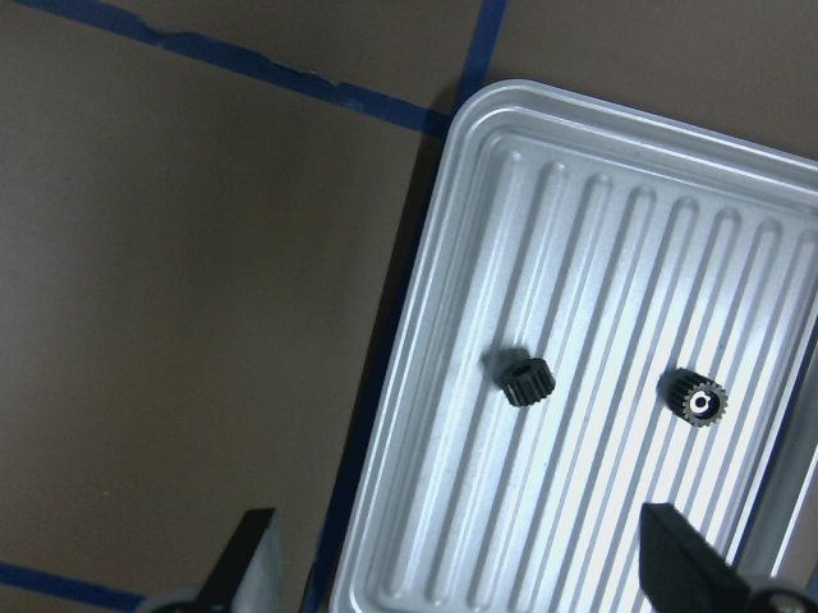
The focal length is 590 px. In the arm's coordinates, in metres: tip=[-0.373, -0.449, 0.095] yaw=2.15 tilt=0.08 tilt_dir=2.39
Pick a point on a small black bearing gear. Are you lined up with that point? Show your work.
Small black bearing gear: at (697, 399)
Where the gripper would land: (422, 418)
Error right in the picture ≈ 0.119 m
Error up in the picture ≈ 0.005 m
Picture right, in the arm's axes = (cos(yaw), sin(yaw)) = (cos(2.15), sin(2.15)) = (-0.547, 0.837)
Picture up, in the arm's axes = (-sin(yaw), cos(yaw)) = (-0.837, -0.547)
Move = error right · picture right + error up · picture up = 0.119 · (-0.547, 0.837) + 0.005 · (-0.837, -0.547) = (-0.069, 0.097) m
Target = tip + move = (-0.373, -0.449) + (-0.069, 0.097) = (-0.442, -0.352) m
Distance to move = √((-0.069)² + 0.097²) = 0.119 m
Lined up (within 0.02 m)? 0.119 ≥ 0.02, so no
